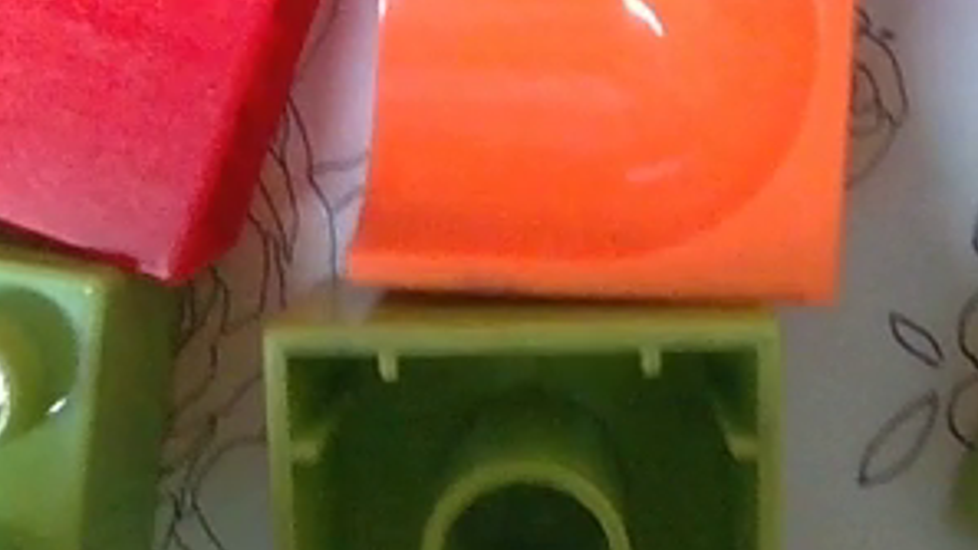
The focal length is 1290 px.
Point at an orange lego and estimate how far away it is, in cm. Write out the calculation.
Pixel: (614, 11)
Opposite edges: (381, 40), (852, 50)
Size in the image = √((852 − 381)² + (50 − 40)²) = 471 px
Real size ≈ 3.1 cm
Distance from the camera = focal length × real size / size in the image = 1290 × 3.1 / 471 = 8.5 cm
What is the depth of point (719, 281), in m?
0.082
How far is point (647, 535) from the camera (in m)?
0.096
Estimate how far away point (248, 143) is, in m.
0.092
